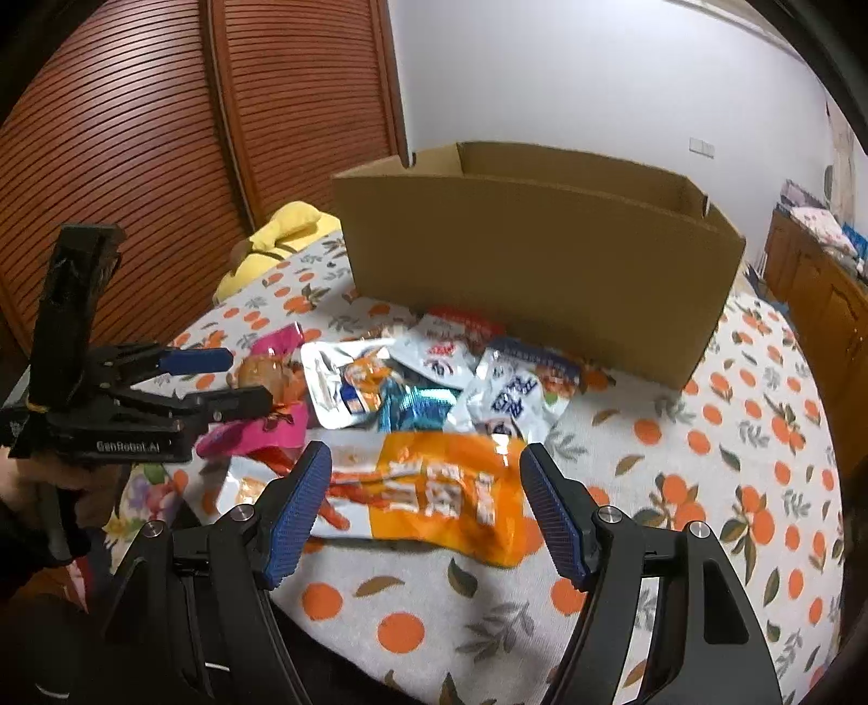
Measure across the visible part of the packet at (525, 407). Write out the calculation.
Actual span ≈ 5.8 cm
Edges: (474, 377), (554, 424)
Span in pixels = √((554 - 474)² + (424 - 377)²) = 93 px
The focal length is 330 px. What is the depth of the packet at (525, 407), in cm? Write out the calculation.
Depth = focal length · actual span / span in pixels = 330 · 5.8 / 93 = 20.6 cm
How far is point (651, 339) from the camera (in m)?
0.186
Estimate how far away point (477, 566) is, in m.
0.136
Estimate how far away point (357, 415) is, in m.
0.187
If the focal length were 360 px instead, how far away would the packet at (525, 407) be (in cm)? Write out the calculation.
Depth = focal length · actual span / span in pixels = 360 · 5.8 / 93 = 22.5 cm
